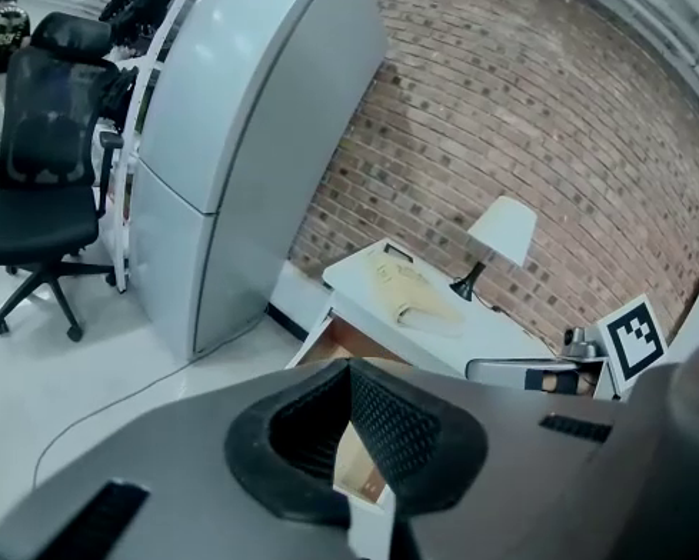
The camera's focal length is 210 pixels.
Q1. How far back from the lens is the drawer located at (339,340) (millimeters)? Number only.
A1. 581

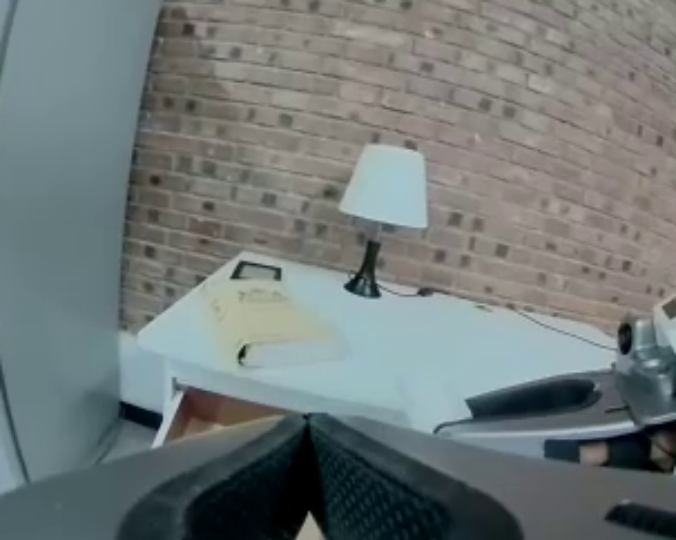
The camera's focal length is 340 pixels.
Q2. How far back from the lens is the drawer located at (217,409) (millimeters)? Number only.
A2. 580

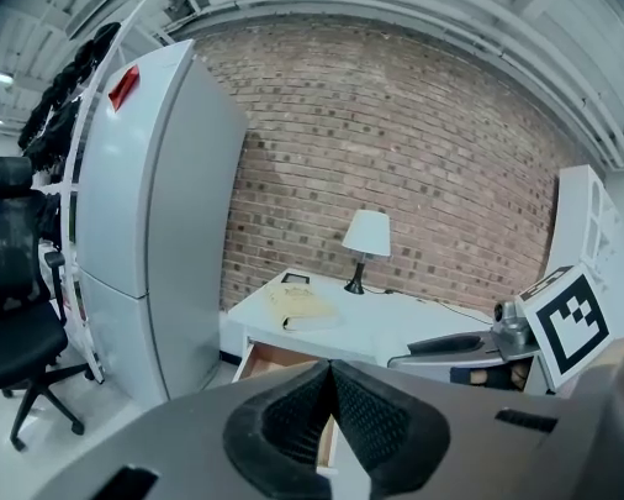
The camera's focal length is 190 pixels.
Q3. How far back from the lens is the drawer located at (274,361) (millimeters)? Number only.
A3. 569

